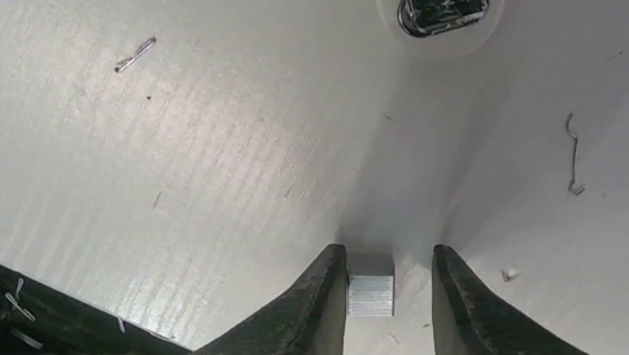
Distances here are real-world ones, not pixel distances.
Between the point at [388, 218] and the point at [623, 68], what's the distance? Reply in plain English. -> Straight-line distance, the point at [388, 218] to the point at [623, 68]: 0.069 m.
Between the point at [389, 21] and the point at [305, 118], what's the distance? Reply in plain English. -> Straight-line distance, the point at [389, 21] to the point at [305, 118]: 0.031 m.
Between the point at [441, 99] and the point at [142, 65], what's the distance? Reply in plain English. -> Straight-line distance, the point at [441, 99] to the point at [142, 65]: 0.071 m.
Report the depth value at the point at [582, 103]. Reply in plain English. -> The point at [582, 103] lies at roughly 0.128 m from the camera.
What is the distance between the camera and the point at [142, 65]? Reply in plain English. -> The depth of the point at [142, 65] is 0.138 m.
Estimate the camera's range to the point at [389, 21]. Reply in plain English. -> The camera is separated from the point at [389, 21] by 0.127 m.
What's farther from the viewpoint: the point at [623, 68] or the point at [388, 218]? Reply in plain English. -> From the camera's viewpoint, the farther of the point at [623, 68] and the point at [388, 218] is the point at [388, 218].
